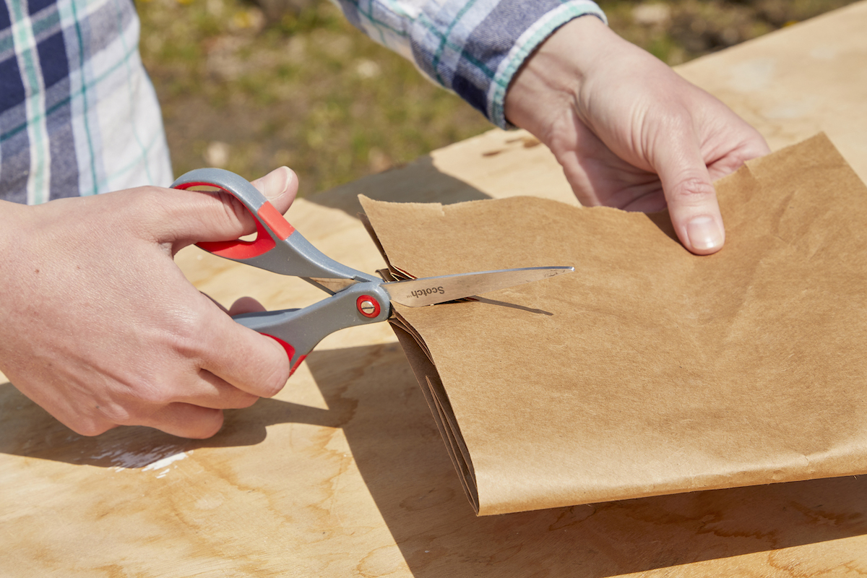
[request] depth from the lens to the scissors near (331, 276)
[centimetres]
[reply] The depth is 45 cm.
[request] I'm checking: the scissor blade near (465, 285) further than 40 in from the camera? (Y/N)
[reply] N
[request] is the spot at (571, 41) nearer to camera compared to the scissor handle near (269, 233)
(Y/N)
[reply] N
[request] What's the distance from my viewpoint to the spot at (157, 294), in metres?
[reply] 0.42 m, roughly.
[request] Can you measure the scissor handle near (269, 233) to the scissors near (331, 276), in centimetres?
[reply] ~4 cm
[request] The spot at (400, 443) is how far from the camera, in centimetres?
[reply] The depth is 47 cm.
